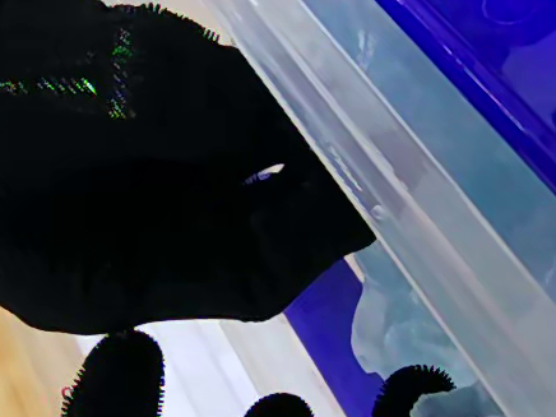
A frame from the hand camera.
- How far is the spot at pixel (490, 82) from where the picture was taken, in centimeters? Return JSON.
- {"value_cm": 10.9}
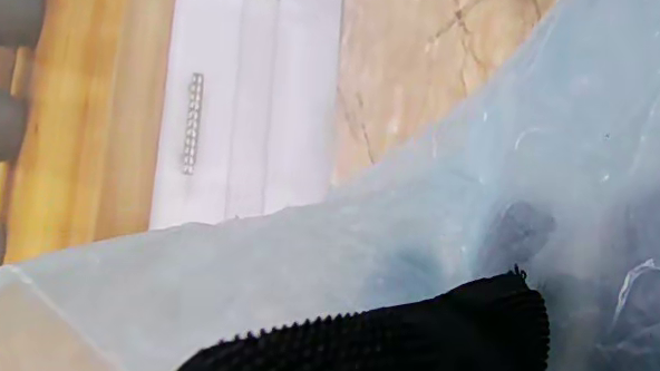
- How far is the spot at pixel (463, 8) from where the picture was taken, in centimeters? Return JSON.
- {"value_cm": 30.2}
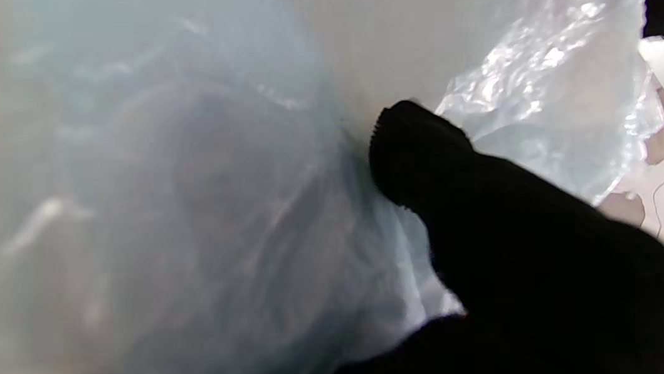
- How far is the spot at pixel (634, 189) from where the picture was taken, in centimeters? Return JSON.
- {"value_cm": 67.7}
